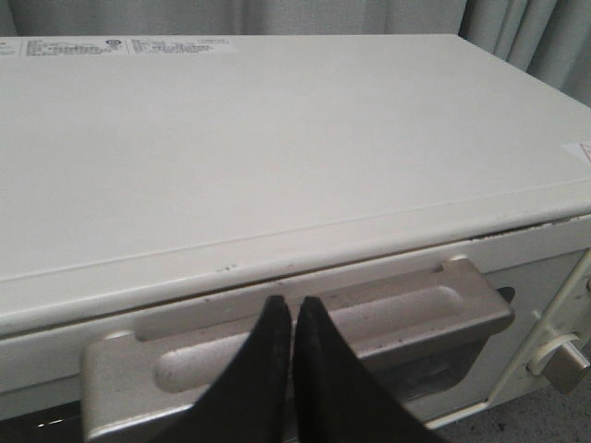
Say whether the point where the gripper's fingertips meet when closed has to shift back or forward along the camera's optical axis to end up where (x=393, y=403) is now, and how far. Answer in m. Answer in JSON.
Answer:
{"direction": "back", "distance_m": 0.046}

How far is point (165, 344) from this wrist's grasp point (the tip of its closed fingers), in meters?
0.035

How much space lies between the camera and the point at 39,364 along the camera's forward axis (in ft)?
0.388

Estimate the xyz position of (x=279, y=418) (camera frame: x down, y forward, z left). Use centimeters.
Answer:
(3.1, 6.5, 0.2)

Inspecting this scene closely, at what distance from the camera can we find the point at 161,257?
0.125 meters

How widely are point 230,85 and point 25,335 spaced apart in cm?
14.8

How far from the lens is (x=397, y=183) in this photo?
168 mm

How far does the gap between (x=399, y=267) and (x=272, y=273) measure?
1.83 inches

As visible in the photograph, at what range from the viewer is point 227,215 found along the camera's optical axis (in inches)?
5.62

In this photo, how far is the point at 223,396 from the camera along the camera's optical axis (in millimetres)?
71

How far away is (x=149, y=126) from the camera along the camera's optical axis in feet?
0.601

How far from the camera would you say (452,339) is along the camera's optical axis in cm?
14.0

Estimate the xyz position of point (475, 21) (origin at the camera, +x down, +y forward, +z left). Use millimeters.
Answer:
(-179, 453, -176)

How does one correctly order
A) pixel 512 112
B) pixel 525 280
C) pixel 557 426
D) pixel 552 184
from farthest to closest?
pixel 557 426
pixel 512 112
pixel 525 280
pixel 552 184

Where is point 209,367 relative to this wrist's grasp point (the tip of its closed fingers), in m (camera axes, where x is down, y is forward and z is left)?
(0.010, 0.003, 0.022)

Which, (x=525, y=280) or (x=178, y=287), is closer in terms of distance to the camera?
(x=178, y=287)

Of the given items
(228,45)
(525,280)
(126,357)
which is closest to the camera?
(126,357)

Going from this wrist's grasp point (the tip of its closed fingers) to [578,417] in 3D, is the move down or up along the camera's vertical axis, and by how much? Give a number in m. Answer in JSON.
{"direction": "down", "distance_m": 0.119}

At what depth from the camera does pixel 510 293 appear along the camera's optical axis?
206 millimetres

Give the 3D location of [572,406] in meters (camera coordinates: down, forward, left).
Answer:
(0.147, 0.331, -0.200)

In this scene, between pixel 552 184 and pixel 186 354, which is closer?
pixel 186 354

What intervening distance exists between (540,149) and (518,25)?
1.060 feet

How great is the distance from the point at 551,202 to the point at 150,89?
0.175m

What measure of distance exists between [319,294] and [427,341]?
0.112ft

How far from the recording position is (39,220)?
0.435 feet

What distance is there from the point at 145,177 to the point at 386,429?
0.391 feet

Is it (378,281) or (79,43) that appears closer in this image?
(378,281)
